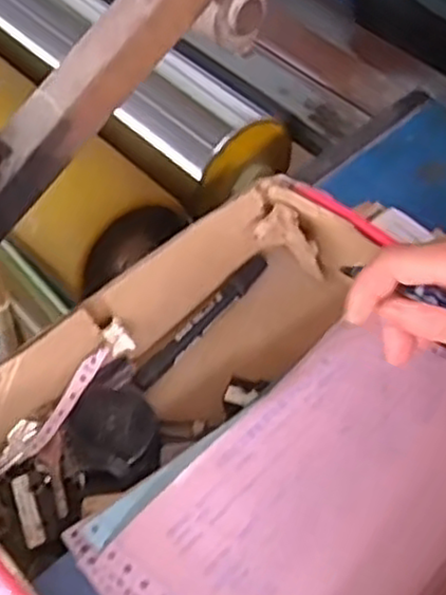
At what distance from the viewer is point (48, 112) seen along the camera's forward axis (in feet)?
1.448

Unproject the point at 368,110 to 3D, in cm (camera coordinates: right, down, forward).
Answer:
(15.5, -19.6, 79.1)

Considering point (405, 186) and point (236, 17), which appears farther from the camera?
point (405, 186)

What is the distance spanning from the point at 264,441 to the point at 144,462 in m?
0.079

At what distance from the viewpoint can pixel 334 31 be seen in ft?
2.891

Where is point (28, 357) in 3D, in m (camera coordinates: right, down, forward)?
(-0.114, 0.036, 0.432)

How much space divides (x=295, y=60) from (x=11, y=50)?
32.4 centimetres

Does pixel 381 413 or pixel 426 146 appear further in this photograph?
pixel 426 146

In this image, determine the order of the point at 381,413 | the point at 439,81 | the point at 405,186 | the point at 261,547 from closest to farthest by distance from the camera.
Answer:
the point at 261,547, the point at 381,413, the point at 405,186, the point at 439,81

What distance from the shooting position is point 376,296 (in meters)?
0.349

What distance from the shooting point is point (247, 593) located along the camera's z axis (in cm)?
35.4

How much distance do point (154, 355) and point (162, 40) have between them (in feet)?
0.632

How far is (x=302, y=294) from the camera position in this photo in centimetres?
52.4

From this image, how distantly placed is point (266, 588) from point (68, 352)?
0.187 metres

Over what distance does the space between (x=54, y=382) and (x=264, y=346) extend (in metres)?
0.145

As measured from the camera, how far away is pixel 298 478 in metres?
0.399

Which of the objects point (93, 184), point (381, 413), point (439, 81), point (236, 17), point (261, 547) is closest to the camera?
point (261, 547)

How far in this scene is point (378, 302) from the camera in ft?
1.144

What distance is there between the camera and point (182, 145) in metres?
0.780

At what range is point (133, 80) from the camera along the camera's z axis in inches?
17.72

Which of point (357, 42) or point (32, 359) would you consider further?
point (357, 42)

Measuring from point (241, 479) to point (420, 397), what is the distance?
0.394ft

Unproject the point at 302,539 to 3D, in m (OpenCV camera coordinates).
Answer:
(0.043, 0.130, 0.379)
